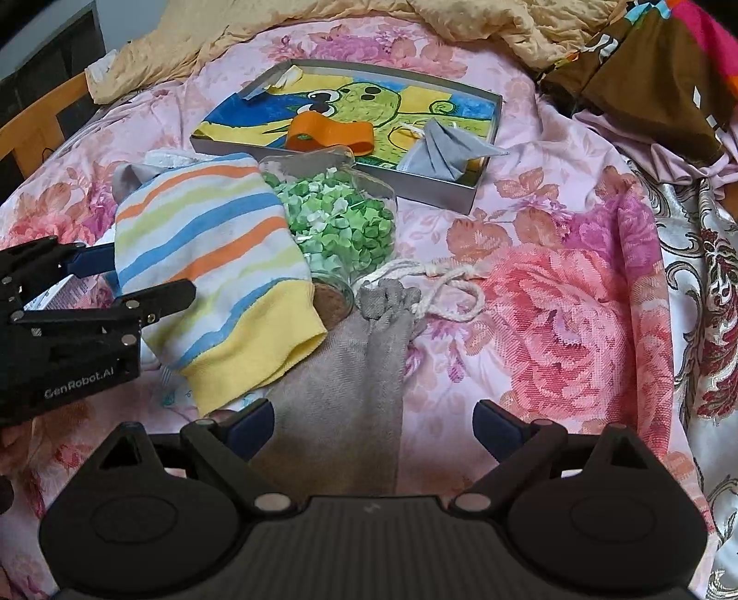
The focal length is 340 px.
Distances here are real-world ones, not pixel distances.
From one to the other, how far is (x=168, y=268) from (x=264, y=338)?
0.078 metres

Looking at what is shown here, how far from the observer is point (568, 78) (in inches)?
12.98

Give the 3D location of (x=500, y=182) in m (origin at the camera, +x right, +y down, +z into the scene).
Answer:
(0.132, -0.144, 0.321)

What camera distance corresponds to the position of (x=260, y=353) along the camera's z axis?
0.572ft

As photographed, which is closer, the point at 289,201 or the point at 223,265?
the point at 223,265

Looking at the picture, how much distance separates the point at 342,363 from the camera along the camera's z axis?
0.611ft

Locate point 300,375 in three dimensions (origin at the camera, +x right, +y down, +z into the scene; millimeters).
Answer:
(-40, 30, 182)

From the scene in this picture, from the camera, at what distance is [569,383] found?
203mm

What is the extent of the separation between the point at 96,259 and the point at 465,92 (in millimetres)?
490

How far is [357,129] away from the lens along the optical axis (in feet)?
1.131

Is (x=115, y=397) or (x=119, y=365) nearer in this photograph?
(x=119, y=365)

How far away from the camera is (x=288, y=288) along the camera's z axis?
0.569 feet

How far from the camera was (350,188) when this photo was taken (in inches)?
10.14

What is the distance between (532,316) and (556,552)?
198mm

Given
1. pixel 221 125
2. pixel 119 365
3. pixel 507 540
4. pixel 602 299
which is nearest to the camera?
pixel 507 540

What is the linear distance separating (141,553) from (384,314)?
174 millimetres

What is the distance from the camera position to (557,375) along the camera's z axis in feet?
0.679

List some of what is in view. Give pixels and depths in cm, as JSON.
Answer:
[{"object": "shallow grey cartoon tray", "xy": [461, 196], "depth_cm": 29.2}, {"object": "beige drawstring pouch", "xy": [351, 383], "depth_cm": 17.9}, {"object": "grey cloth", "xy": [443, 153], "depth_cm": 30.2}, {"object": "orange strap", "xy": [330, 134], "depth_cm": 33.8}]
